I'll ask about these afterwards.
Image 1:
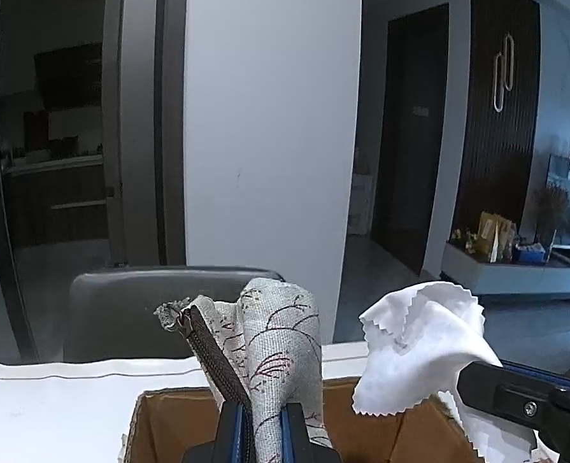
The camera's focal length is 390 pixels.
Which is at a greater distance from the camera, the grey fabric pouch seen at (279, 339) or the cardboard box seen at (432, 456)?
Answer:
Of the grey fabric pouch seen at (279, 339) and the cardboard box seen at (432, 456), the more distant from the viewpoint is the cardboard box.
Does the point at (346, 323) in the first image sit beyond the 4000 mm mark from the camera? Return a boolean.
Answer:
false
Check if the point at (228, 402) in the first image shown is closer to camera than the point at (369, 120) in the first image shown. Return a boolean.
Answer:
true
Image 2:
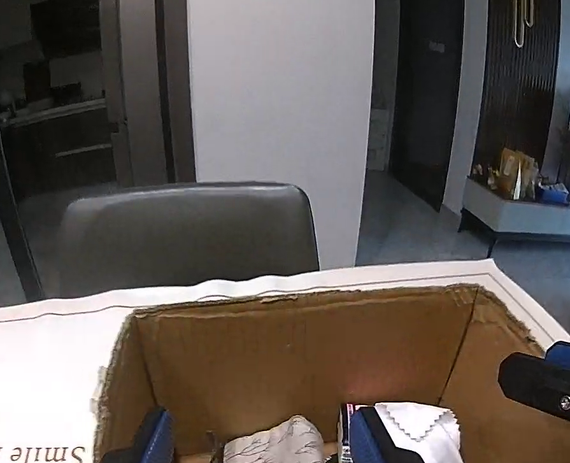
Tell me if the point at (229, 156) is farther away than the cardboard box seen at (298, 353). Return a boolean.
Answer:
true
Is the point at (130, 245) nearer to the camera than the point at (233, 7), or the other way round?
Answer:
The point at (233, 7) and the point at (130, 245) differ in depth, and the closer of them is the point at (130, 245).
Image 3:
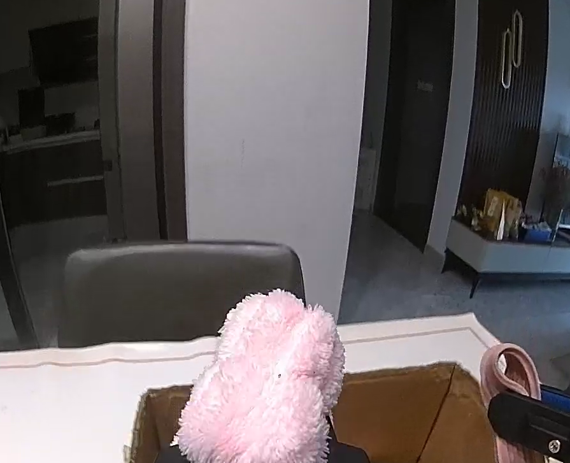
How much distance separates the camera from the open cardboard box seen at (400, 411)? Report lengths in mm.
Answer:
The depth at the open cardboard box seen at (400, 411) is 264 mm.
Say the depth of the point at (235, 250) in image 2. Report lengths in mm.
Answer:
The depth of the point at (235, 250) in image 2 is 527 mm.
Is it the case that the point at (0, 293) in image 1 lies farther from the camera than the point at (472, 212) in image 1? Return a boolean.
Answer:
false
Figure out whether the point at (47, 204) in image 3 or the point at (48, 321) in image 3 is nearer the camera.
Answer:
Comparing the point at (48, 321) in image 3 with the point at (47, 204) in image 3, the nearer to the camera is the point at (48, 321) in image 3.
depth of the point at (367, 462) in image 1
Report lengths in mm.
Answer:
The image puts the point at (367, 462) in image 1 at a depth of 320 mm.
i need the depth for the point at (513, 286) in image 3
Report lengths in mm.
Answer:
The distance between the camera and the point at (513, 286) in image 3 comes out to 2388 mm.
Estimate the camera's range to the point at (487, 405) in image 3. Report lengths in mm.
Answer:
The z-distance from the camera to the point at (487, 405) in image 3 is 137 mm.
